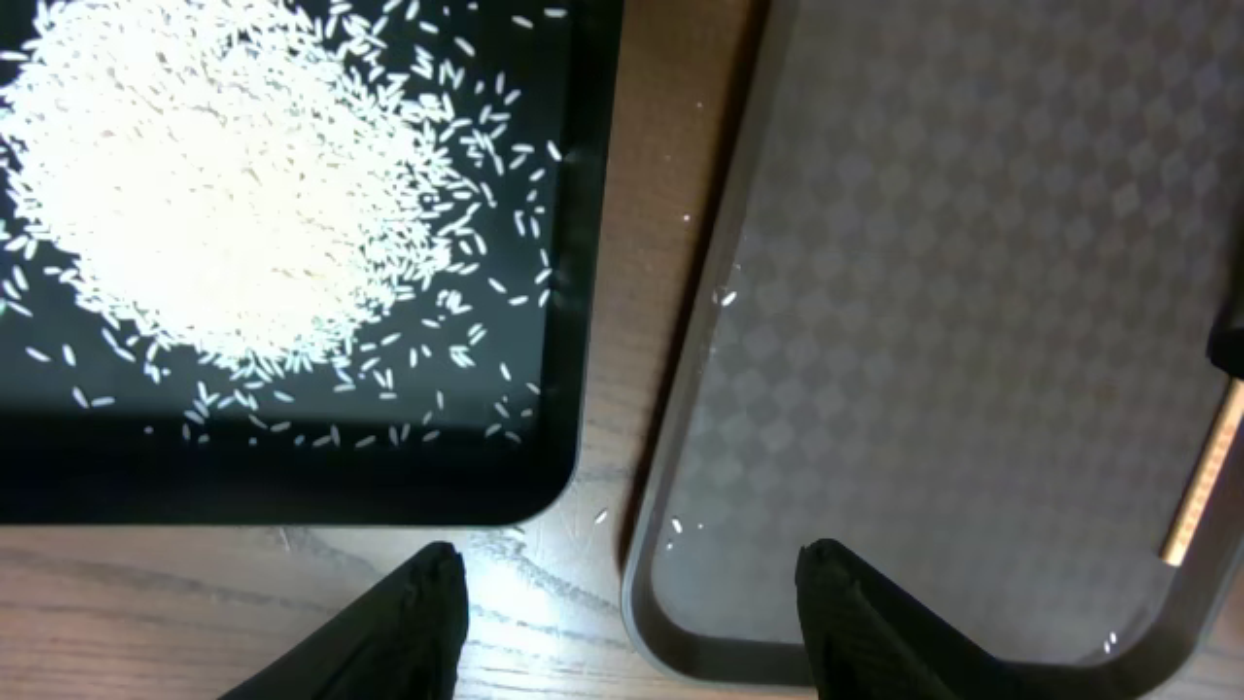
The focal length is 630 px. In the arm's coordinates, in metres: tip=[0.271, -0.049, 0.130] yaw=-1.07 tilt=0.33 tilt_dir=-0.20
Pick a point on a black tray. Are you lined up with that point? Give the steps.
Black tray: pixel (92, 473)
Where the gripper would land: (541, 368)
Error right in the image ≈ -0.144 m
Error up in the image ≈ -0.028 m
Image right, in the arm's axes = (cos(yaw), sin(yaw)) = (cos(-1.07), sin(-1.07)) = (0.480, -0.877)
Image up, in the arm's axes = (-sin(yaw), cos(yaw)) = (0.877, 0.480)
Move = error right × image right + error up × image up = -0.144 × (0.480, -0.877) + (-0.028) × (0.877, 0.480) = (-0.094, 0.113) m
Goal = tip + move = (0.271, -0.049) + (-0.094, 0.113) = (0.177, 0.064) m
Distance to move = √((-0.094)² + 0.113²) = 0.147 m
Lined up (within 0.02 m)? 0.147 ≥ 0.02, so no
